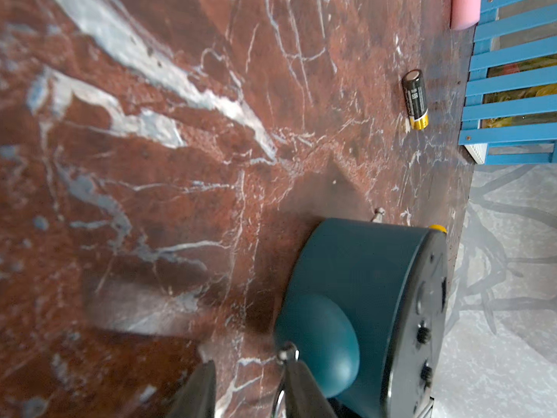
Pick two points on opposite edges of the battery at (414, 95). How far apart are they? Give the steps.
Real size ≈ 5.0 cm
Opposite edges: (411, 70), (420, 129)
Size in the image = √((420 − 411)² + (129 − 70)²) = 60 px
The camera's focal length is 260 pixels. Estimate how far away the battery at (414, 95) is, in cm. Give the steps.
Distance from the camera = focal length × real size / size in the image = 260 × 5.0 / 60 = 21.7 cm
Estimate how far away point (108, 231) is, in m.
0.069
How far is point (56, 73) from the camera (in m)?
0.057
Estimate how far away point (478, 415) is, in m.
0.597
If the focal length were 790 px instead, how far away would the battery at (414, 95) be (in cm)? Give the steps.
Distance from the camera = focal length × real size / size in the image = 790 × 5.0 / 60 = 65.8 cm
